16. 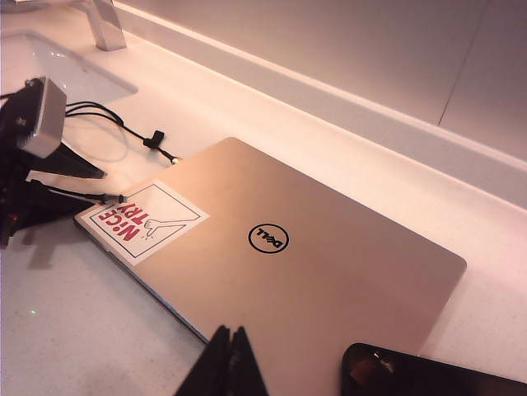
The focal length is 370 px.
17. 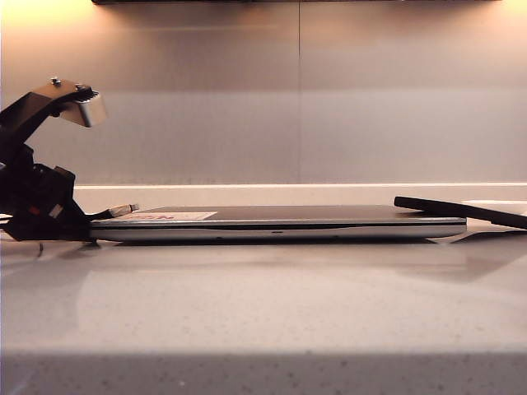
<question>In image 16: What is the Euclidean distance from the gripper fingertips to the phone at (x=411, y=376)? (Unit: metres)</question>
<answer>0.228 meters</answer>
